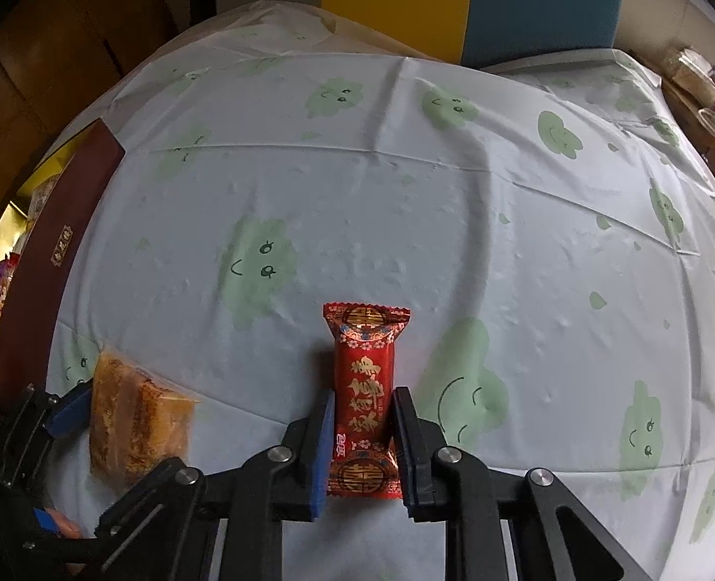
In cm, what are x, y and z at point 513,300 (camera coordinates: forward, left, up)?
(13.9, -7.7, -0.4)

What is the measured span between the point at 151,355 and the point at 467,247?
179 millimetres

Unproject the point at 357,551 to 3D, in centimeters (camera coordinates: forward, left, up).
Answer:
(9.4, 0.1, -10.8)

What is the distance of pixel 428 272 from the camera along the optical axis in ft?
0.486

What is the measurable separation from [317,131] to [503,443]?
0.221m

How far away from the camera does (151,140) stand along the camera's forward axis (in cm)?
22.3

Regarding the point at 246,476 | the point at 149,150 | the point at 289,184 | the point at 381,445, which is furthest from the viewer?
the point at 149,150

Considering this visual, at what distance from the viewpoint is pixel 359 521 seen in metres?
0.101

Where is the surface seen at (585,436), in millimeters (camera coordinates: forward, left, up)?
(106, -112, -69)

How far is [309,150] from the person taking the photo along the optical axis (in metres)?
0.190

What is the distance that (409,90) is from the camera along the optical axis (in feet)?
0.710

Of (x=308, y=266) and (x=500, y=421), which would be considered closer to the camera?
(x=500, y=421)

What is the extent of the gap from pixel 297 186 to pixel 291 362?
0.346 feet

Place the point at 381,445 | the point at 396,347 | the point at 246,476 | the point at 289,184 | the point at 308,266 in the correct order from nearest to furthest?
1. the point at 246,476
2. the point at 381,445
3. the point at 396,347
4. the point at 308,266
5. the point at 289,184

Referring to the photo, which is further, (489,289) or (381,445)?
(489,289)

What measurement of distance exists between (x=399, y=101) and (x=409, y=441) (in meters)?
0.234

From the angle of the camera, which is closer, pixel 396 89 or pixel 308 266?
pixel 308 266

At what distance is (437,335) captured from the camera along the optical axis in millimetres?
134

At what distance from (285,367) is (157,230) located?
0.440 feet

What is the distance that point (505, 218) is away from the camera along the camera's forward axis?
0.159 metres

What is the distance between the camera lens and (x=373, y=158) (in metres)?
0.183

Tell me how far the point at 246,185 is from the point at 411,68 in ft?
0.639

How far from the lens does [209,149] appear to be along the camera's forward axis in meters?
0.202
